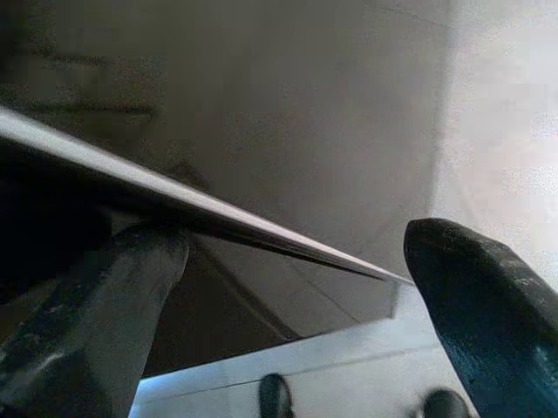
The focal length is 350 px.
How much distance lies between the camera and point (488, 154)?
659mm

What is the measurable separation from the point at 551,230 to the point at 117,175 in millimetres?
710

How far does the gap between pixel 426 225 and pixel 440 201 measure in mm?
639

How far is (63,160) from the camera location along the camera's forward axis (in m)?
0.070

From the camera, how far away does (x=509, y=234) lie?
613 mm

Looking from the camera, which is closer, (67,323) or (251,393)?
(67,323)

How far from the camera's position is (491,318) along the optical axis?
0.068m

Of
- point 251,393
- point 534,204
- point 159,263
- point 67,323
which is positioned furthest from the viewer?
point 251,393

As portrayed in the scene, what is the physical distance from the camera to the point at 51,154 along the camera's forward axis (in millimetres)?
69

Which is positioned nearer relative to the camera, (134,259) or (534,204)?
(134,259)

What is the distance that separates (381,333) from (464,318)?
0.631m

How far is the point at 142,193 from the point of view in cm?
8.6

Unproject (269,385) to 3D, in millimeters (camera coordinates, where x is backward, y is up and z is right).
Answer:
(-724, -372, -20)

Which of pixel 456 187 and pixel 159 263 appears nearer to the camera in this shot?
pixel 159 263

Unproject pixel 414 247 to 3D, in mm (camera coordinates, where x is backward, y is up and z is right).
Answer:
(-97, -12, 37)

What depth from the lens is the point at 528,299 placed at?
0.061 meters

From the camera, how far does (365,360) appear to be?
65.5 cm

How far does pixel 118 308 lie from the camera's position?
67 mm

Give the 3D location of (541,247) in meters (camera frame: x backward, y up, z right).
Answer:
(-0.588, -0.072, 0.439)

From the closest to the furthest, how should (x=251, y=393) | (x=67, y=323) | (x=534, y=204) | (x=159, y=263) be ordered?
(x=67, y=323) → (x=159, y=263) → (x=534, y=204) → (x=251, y=393)

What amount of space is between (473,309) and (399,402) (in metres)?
0.654

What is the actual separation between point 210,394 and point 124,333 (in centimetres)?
86.1
